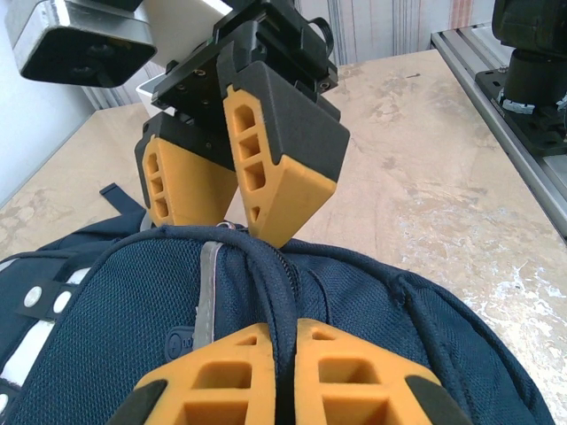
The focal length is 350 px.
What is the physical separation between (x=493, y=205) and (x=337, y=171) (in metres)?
0.251

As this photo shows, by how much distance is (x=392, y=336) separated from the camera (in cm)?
10.7

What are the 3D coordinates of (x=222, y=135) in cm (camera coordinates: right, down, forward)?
(-3.4, -4.4, 20.5)

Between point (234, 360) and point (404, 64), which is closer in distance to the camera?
point (234, 360)

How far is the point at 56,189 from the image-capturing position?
0.538 m

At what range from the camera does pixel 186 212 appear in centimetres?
17.6

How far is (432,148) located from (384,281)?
33.5cm

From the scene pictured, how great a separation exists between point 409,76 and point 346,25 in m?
0.190

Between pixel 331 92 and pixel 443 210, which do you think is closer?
pixel 443 210

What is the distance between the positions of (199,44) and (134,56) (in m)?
0.036

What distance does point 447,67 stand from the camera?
0.545m

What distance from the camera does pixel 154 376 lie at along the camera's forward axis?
6.5cm

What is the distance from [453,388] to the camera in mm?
96

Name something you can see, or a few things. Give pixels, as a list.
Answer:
- bag (106, 336)

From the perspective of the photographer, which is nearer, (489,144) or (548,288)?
(548,288)

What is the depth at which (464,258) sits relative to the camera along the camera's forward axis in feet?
0.954

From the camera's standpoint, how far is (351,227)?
0.344 m

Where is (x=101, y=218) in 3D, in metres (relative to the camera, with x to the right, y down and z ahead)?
(-0.236, 0.011, 0.454)
